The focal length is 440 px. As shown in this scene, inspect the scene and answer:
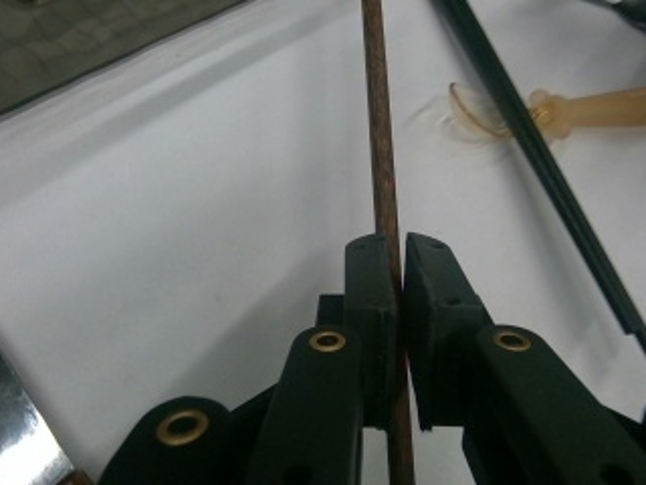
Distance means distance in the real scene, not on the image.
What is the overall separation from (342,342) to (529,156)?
13.0cm

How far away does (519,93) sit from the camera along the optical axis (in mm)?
177

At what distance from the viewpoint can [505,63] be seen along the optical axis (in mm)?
205

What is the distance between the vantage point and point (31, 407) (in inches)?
4.19

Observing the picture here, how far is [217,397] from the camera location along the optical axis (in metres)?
0.116

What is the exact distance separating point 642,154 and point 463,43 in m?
0.096

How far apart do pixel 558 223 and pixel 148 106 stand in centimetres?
15.8

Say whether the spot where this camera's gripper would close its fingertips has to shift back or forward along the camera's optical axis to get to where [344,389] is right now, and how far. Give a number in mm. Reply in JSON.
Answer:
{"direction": "back", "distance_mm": 54}

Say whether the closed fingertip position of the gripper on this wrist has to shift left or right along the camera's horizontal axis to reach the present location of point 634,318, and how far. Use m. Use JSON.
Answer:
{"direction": "right", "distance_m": 0.076}

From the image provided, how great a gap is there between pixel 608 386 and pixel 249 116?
0.153m

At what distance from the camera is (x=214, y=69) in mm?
174

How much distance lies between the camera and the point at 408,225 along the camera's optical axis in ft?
0.495

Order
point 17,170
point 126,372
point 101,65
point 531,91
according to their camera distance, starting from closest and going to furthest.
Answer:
point 126,372 < point 17,170 < point 101,65 < point 531,91

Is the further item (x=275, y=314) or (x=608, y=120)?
(x=608, y=120)

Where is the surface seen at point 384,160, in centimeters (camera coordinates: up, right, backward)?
(2.0, 1.5, -10.4)

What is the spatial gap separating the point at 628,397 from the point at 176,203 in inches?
6.12

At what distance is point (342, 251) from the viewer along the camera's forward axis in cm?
14.2

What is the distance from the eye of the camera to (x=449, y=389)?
0.070 metres

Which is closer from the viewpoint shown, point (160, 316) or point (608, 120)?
point (160, 316)

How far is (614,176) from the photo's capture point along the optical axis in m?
0.178

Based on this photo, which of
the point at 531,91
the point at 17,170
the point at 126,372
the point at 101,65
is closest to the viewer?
the point at 126,372

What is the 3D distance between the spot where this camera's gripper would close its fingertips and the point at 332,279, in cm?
3.0

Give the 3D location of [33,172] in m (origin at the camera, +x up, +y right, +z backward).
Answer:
(0.022, -0.090, -0.141)

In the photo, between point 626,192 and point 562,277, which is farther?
point 626,192

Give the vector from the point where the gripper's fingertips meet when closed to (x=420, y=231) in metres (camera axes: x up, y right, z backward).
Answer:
(0.010, 0.016, -0.039)

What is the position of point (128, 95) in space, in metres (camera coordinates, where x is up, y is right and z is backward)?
(0.053, -0.070, -0.161)

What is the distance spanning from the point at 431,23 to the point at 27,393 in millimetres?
216
